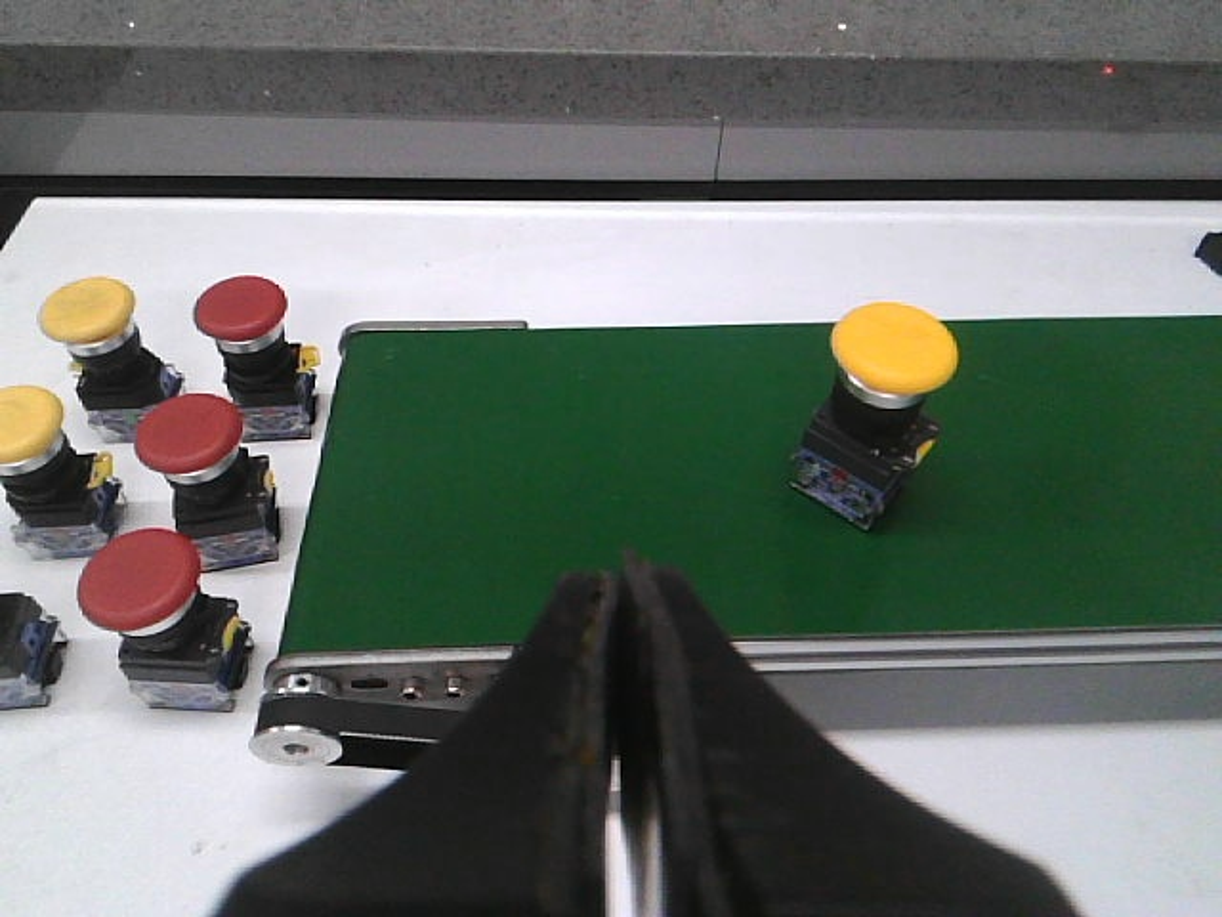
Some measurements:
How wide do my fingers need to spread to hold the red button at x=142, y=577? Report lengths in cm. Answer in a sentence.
My estimate is 3.8 centimetres.
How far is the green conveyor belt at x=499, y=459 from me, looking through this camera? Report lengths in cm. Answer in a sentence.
The green conveyor belt at x=499, y=459 sits about 35.4 centimetres away.
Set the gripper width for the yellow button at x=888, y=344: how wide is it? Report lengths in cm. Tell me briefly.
Approximately 3.7 centimetres.
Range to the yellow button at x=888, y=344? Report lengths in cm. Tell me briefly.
Looks like 28.9 centimetres.
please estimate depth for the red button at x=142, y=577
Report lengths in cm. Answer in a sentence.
That's 31.1 centimetres.
